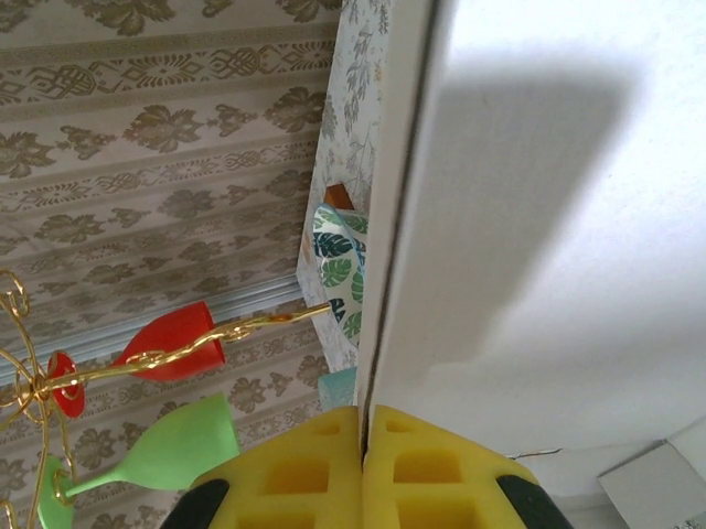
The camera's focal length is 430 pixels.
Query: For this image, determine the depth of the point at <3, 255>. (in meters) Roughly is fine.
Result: I'd estimate 0.50 m.
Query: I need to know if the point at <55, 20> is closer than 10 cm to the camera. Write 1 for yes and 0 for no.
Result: 0
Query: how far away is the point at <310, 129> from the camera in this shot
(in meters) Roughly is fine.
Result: I'd say 0.50 m.
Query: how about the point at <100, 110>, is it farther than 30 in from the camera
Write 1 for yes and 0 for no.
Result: 0
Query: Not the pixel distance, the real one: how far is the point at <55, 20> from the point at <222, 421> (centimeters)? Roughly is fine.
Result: Around 36 cm, point to point.
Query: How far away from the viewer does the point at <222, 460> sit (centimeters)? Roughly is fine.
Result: About 42 cm.
